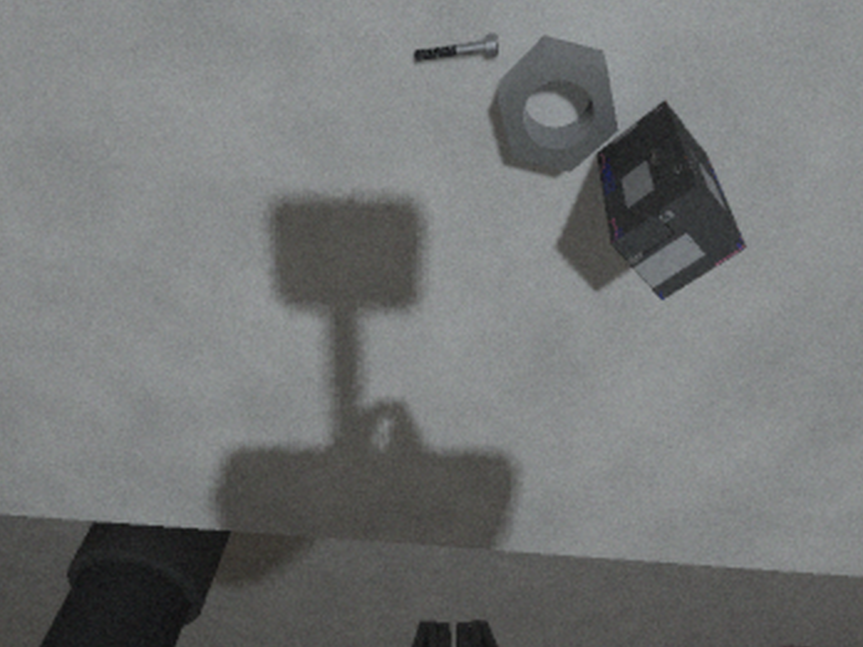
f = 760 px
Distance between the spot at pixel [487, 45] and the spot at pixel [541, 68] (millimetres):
23
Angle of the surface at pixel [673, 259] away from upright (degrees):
90
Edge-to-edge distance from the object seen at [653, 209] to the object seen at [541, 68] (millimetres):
8
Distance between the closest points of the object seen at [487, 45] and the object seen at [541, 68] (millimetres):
8
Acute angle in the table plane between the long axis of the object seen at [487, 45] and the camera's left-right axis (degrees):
9
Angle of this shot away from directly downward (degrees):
36
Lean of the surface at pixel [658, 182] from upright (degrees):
0
